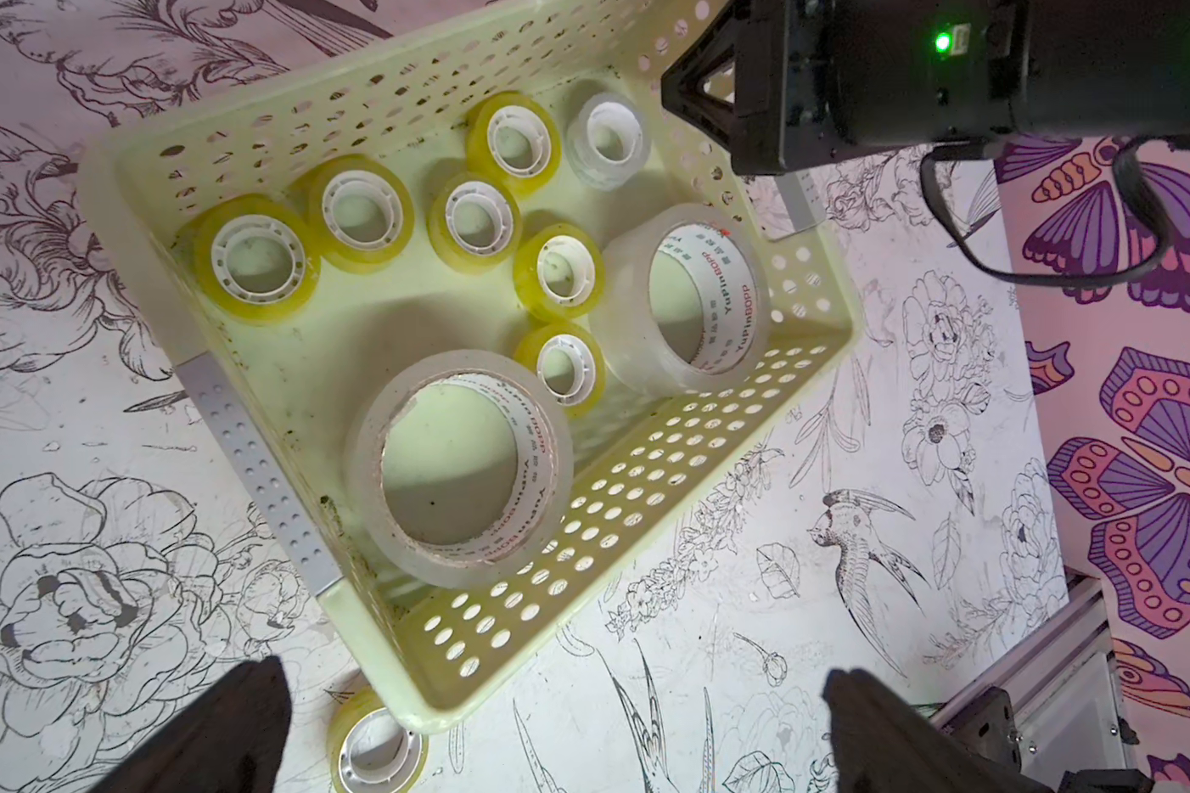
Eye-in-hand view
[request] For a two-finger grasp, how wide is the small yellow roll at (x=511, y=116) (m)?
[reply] 0.049m
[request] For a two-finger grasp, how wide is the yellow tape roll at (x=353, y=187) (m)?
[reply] 0.046m
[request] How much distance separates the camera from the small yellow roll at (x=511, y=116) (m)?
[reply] 0.299m
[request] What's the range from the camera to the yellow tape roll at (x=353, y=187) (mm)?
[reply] 268mm
